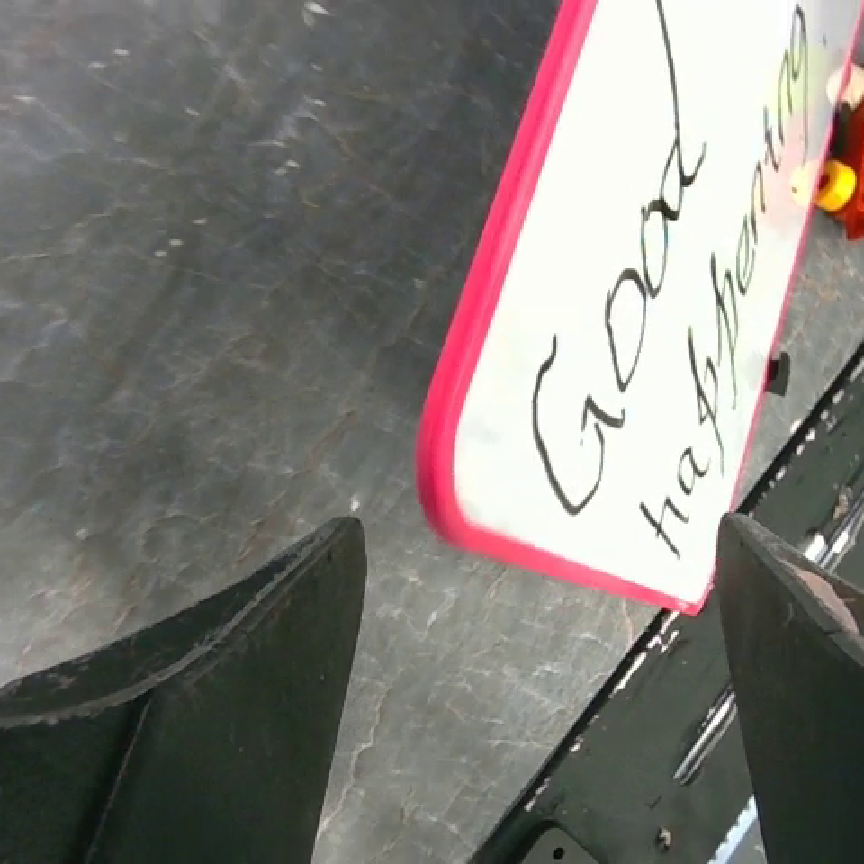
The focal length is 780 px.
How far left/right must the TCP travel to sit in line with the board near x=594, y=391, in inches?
0.6 in to the right.
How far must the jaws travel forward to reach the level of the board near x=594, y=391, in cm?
About 6.0 cm.
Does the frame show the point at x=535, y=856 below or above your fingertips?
Below.
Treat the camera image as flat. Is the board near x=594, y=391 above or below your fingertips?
Above.
